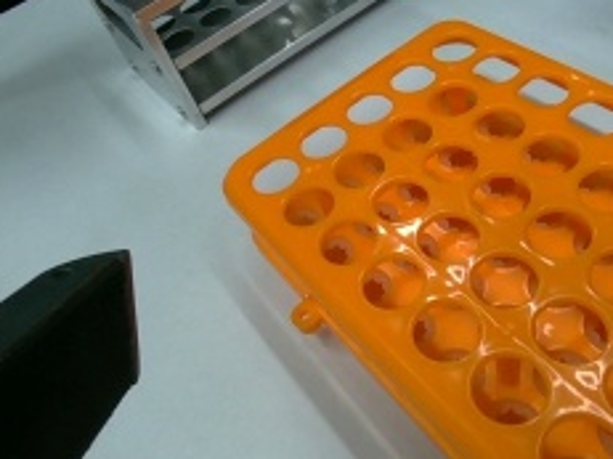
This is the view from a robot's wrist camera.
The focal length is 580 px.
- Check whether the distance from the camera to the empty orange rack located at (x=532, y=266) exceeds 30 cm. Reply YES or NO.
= NO
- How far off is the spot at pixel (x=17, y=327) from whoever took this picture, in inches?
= 2.8
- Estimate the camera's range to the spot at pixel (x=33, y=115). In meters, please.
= 0.387
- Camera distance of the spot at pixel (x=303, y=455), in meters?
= 0.195
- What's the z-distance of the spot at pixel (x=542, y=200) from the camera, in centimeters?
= 17.0
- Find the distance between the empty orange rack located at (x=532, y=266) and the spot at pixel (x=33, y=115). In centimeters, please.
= 34.2
